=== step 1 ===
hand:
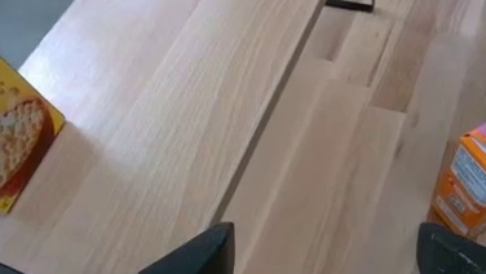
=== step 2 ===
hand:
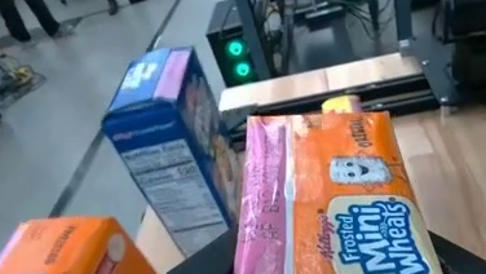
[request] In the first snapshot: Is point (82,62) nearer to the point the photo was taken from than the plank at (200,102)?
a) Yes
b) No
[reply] b) No
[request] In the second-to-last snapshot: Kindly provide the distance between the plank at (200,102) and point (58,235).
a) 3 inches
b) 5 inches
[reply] b) 5 inches
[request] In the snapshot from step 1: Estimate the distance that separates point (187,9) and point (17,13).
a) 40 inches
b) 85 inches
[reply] b) 85 inches
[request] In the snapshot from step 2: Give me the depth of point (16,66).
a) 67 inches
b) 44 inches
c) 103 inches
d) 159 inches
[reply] d) 159 inches
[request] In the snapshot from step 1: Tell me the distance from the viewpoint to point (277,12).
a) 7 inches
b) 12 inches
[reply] b) 12 inches
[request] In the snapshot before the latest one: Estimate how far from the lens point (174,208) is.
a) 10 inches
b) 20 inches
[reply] a) 10 inches
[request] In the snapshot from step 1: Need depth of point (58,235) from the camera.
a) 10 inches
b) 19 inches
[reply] a) 10 inches
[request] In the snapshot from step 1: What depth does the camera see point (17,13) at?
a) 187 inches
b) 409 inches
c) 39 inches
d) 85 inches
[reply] d) 85 inches
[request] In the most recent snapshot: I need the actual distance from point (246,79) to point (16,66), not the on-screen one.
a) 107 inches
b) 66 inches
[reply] a) 107 inches
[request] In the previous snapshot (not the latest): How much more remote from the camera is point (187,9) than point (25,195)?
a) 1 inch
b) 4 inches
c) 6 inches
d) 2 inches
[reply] d) 2 inches
